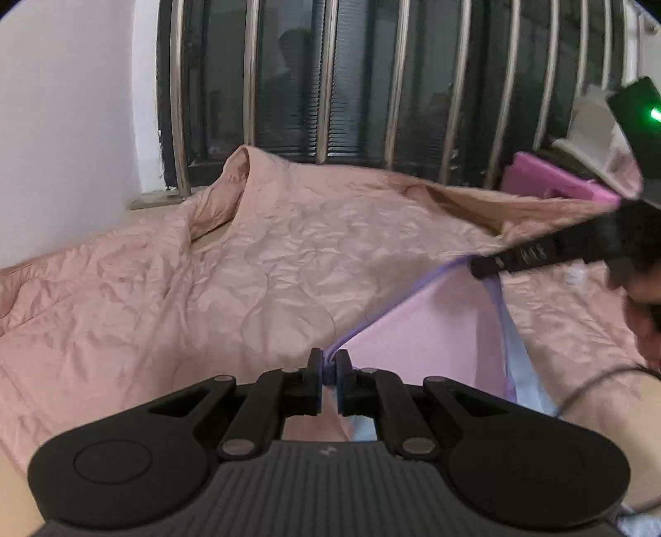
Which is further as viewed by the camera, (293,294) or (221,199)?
(221,199)

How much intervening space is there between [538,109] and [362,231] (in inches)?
23.34

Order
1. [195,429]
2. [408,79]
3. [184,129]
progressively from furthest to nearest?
[408,79], [184,129], [195,429]

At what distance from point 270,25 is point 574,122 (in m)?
0.749

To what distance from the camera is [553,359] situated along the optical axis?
246mm

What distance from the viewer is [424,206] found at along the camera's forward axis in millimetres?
540

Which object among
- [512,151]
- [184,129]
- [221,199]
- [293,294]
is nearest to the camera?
[293,294]

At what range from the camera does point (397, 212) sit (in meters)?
0.497

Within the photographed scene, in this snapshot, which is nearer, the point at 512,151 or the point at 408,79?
the point at 408,79

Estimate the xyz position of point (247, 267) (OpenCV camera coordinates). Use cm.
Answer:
(-9.3, -1.4, 34.2)

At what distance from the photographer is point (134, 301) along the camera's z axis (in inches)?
10.78

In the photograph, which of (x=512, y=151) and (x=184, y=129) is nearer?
(x=184, y=129)

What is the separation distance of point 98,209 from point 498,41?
888mm

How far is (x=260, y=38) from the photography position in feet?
1.395

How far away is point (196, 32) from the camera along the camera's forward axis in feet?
1.387

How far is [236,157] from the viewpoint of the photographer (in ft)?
1.534

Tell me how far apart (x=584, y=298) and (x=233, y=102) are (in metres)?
0.675

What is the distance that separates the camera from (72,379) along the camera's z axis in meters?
0.190

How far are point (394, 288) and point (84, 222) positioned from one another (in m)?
0.479

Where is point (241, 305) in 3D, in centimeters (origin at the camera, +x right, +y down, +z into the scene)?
(-8.4, 2.3, 28.8)

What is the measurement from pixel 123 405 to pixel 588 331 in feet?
1.552

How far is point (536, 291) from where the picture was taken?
0.344m

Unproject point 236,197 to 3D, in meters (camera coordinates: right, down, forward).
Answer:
(-0.143, -0.128, 0.450)
